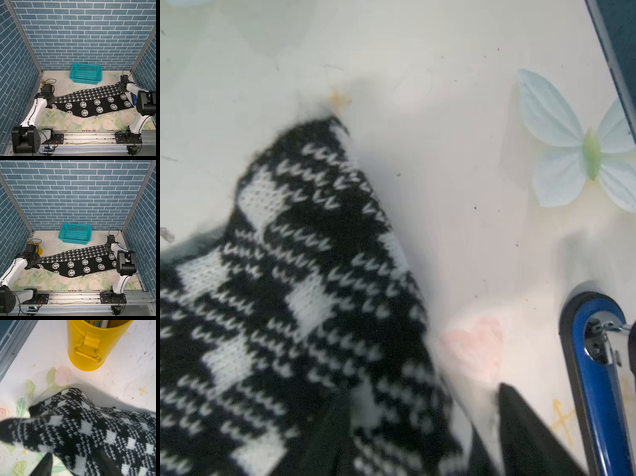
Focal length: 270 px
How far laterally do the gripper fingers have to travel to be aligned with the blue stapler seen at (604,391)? Right: 4.3 inches
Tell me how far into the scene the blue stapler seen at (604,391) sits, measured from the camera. ~6.1 inches
